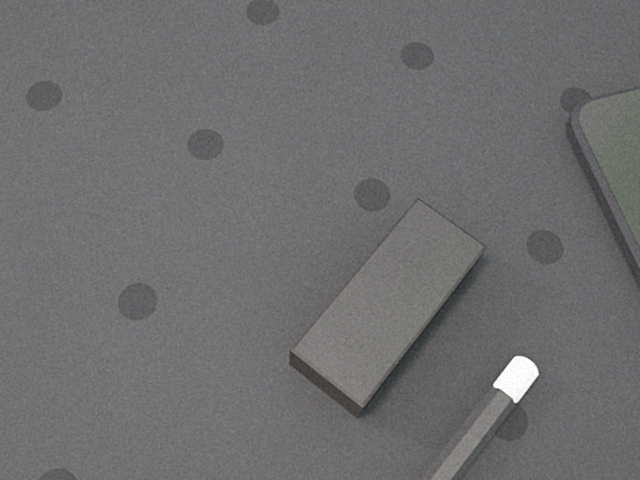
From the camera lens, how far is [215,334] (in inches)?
8.88

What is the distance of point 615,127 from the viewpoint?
0.249 metres

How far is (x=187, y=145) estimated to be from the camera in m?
0.249

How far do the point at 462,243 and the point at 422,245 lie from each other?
0.011 m

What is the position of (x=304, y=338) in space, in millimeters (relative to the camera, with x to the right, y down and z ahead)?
(-4, 26, 209)

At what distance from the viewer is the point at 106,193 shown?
0.241 metres

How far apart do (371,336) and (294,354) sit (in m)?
0.021

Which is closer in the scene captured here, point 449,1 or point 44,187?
point 44,187

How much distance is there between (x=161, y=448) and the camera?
21.3cm

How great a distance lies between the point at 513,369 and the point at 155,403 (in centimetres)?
9.9

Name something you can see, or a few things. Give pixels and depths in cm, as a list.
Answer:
- block [385, 307]: 21.3 cm

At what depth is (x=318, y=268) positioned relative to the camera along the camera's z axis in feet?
0.771

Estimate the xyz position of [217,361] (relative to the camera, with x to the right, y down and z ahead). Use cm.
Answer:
(-2.9, 3.4, 22.3)

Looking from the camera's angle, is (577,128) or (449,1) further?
(449,1)

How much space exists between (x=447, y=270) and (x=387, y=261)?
0.66 inches

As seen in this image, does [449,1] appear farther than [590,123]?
Yes

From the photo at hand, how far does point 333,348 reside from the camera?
20.8 centimetres

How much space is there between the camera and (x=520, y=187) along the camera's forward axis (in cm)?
24.9
